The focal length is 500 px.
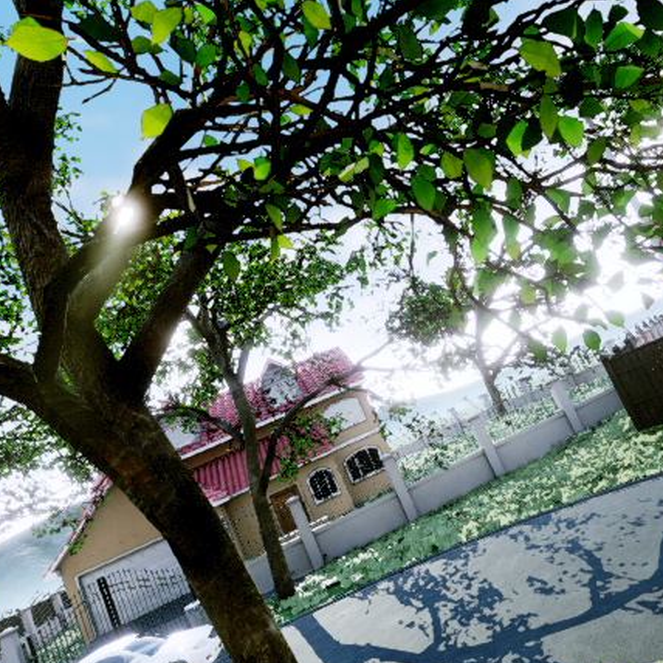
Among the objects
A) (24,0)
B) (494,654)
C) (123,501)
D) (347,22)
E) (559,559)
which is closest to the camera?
(347,22)

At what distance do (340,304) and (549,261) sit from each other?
6.93 metres

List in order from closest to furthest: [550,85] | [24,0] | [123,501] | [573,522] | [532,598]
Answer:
[550,85], [24,0], [532,598], [573,522], [123,501]

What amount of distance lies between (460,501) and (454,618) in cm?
887

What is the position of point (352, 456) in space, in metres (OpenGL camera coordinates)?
(1.32, -7.20, -27.88)

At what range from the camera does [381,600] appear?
11.0 metres

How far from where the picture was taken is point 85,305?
4.13 meters

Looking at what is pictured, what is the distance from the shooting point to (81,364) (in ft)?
13.7

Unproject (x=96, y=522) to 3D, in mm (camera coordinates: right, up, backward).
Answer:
(-9529, -7981, -21081)

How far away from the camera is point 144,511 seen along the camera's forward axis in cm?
385

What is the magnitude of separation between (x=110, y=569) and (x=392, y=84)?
77.5 ft

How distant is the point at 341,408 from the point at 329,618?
17.3 m

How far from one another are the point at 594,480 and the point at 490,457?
19.6 ft

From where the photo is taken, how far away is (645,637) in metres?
5.44

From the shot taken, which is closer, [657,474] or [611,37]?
[611,37]

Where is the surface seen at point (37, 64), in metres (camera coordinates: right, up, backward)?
(-2.52, 2.30, -4.74)

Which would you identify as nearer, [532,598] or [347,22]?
[347,22]

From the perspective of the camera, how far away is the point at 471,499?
1596 centimetres

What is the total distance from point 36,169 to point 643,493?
11.7 meters

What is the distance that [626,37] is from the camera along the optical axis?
5.13ft

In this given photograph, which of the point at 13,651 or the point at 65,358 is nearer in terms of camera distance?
the point at 65,358

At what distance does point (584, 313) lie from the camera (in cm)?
249

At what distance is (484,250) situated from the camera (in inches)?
92.2
